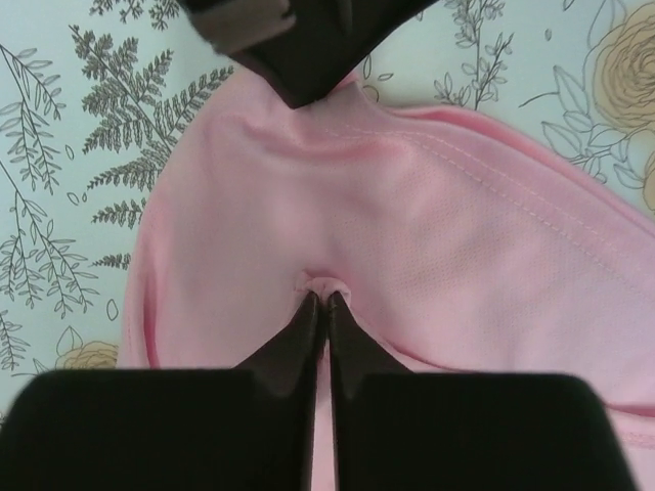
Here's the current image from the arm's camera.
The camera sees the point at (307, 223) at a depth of 5.8 in.
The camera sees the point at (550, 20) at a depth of 4.9 in.
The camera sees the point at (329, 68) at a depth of 4.3 in.
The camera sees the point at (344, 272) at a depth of 6.0 in.
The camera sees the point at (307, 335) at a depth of 3.9 in.
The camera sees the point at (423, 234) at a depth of 5.8 in.
